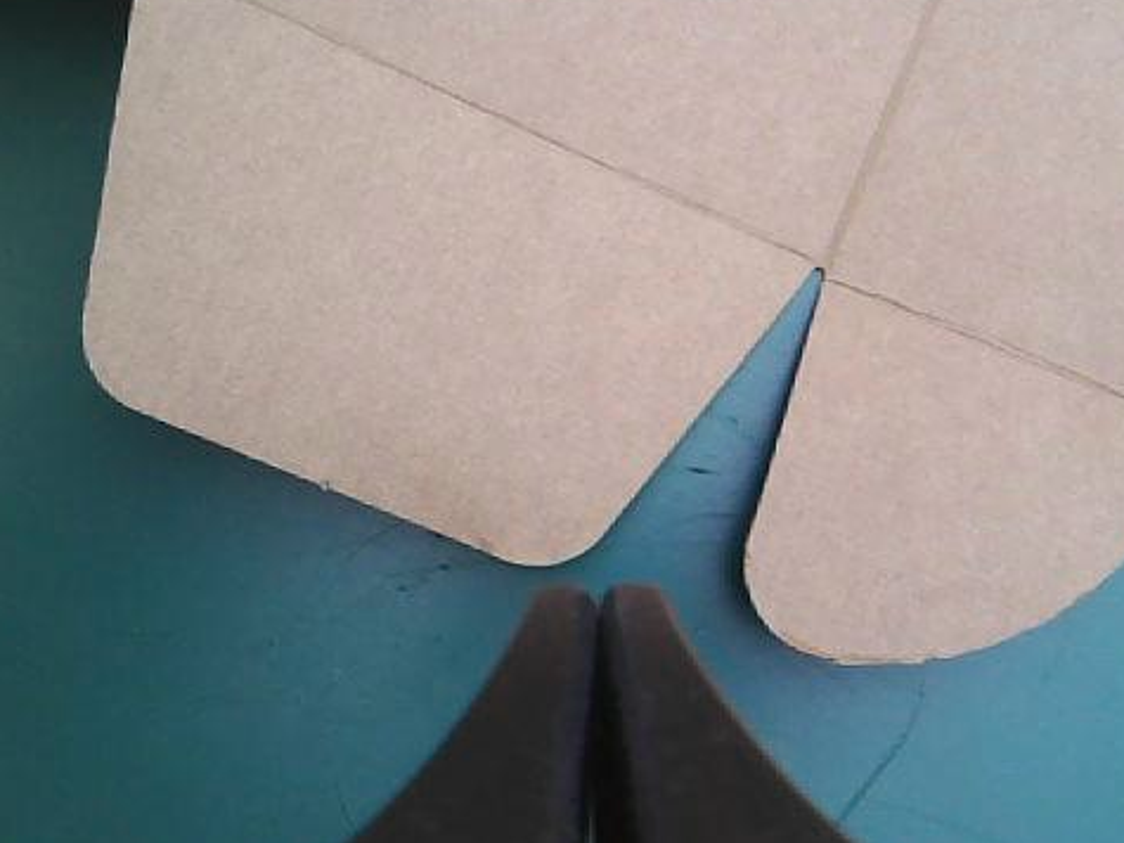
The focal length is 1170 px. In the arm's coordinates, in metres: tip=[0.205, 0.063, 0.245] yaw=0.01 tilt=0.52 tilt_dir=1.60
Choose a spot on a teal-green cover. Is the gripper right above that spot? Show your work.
Teal-green cover: pixel (112, 751)
Spot straight below the gripper: (590, 604)
Offset right in the picture ≈ -0.114 m
Offset up in the picture ≈ -0.037 m
Picture right, in the arm's axes = (cos(yaw), sin(yaw)) = (cos(0.01), sin(0.01)) = (1.000, 0.010)
Picture up, in the arm's axes = (-sin(yaw), cos(yaw)) = (-0.010, 1.000)
Move = offset right × picture right + offset up × picture up = -0.114 × (1.000, 0.010) + (-0.037) × (-0.010, 1.000) = (-0.114, -0.038) m
New position = tip + move = (0.205, 0.063) + (-0.114, -0.038) = (0.091, 0.025) m
Length of the move = √((-0.114)² + (-0.038)²) = 0.120 m
Lined up (within 0.02 m)? 0.120 ≥ 0.02, so no
